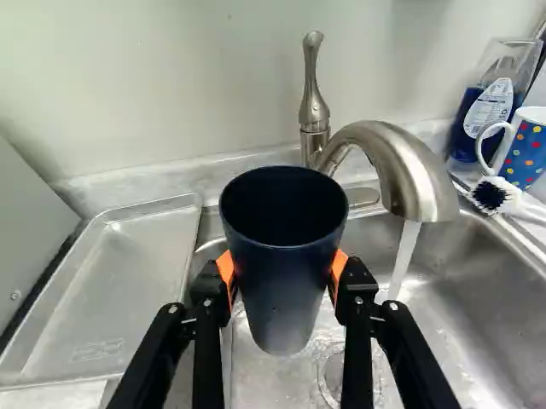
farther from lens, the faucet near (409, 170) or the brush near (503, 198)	the brush
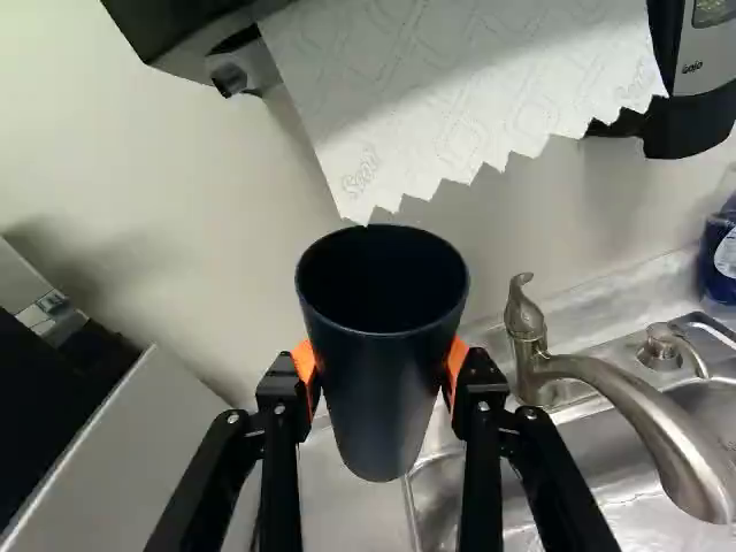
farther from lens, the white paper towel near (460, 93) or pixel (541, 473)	the white paper towel near (460, 93)
